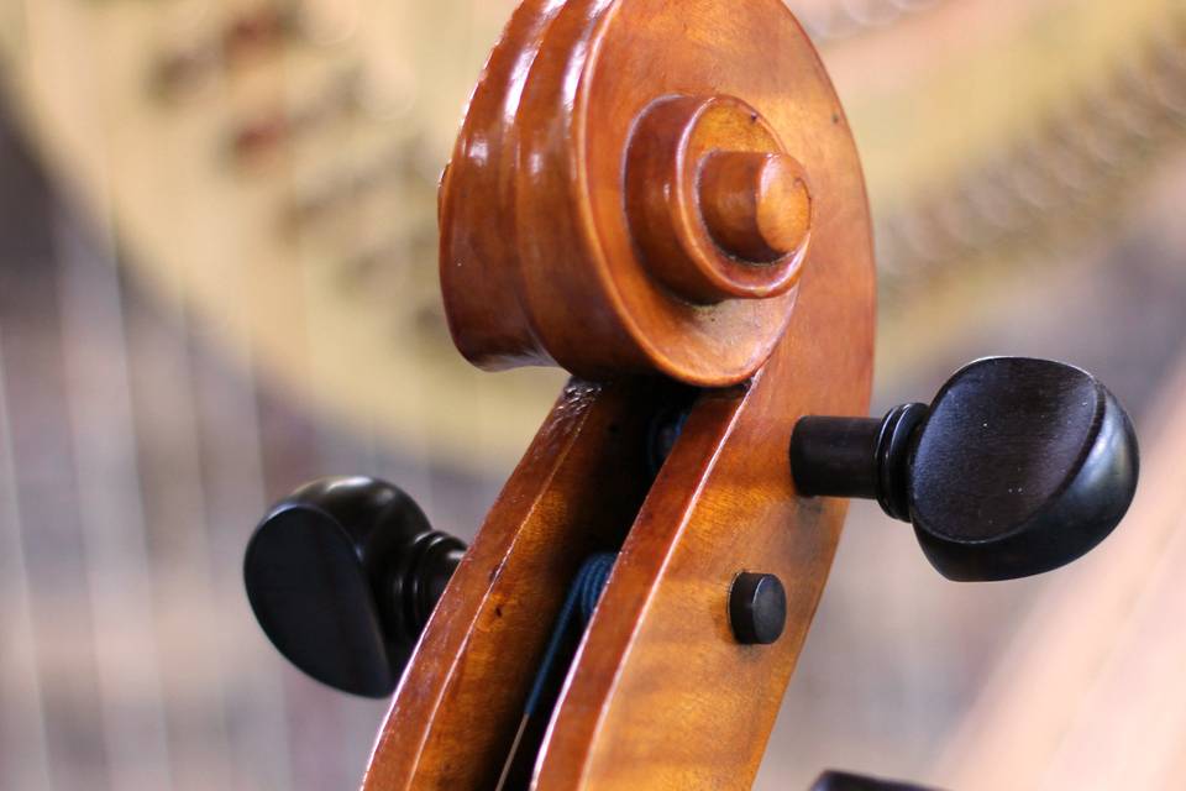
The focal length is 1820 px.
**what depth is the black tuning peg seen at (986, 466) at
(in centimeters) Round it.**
19

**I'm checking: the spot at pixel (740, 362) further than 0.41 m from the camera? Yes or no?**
No.

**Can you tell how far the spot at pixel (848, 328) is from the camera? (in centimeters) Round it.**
23

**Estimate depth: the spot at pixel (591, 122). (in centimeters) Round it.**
18

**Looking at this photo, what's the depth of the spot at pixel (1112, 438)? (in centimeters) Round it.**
19

